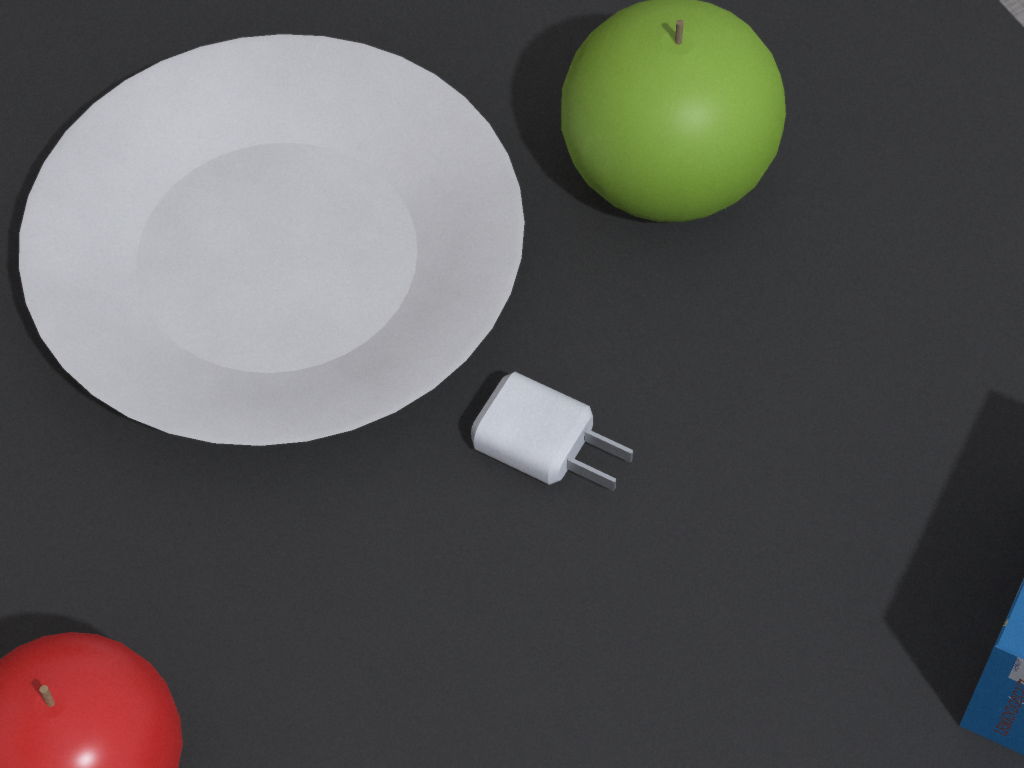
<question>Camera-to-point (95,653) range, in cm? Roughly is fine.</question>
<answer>64cm from the camera.</answer>
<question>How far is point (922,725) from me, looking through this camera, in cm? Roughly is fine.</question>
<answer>It's 68cm away.</answer>
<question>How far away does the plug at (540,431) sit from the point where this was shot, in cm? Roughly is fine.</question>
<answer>Depth: 72cm.</answer>
